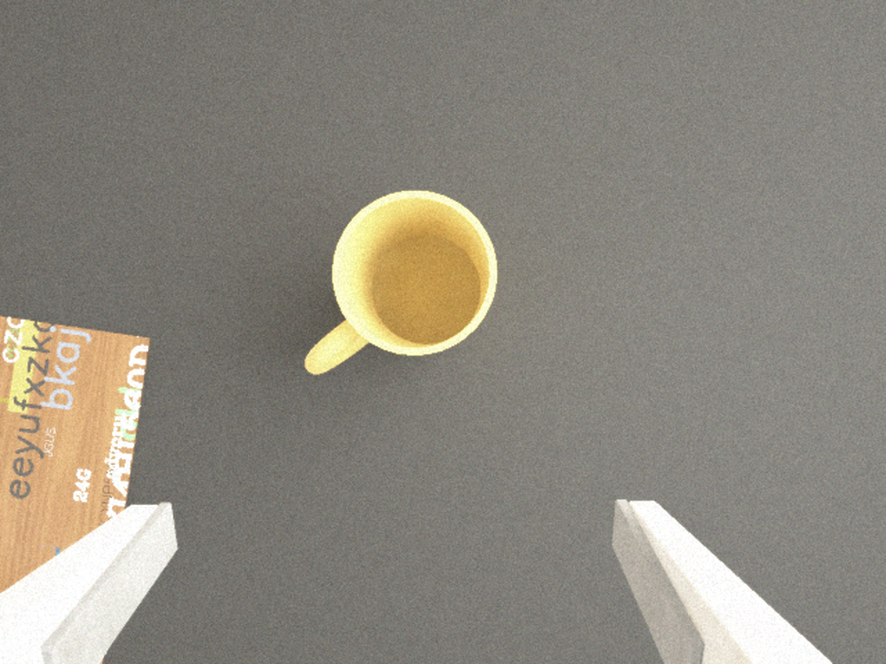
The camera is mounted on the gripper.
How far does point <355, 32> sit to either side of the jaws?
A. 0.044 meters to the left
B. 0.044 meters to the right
A. 0.044 meters to the left
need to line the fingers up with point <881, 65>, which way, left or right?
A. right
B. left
A. right
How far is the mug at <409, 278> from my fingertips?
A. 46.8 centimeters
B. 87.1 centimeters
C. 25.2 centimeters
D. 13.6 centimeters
C. 25.2 centimeters
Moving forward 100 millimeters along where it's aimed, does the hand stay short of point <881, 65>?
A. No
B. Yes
B. Yes
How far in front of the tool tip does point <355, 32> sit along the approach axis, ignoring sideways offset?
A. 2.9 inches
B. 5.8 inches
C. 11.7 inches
C. 11.7 inches
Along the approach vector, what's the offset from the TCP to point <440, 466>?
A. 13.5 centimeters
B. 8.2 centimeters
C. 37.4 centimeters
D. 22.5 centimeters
D. 22.5 centimeters
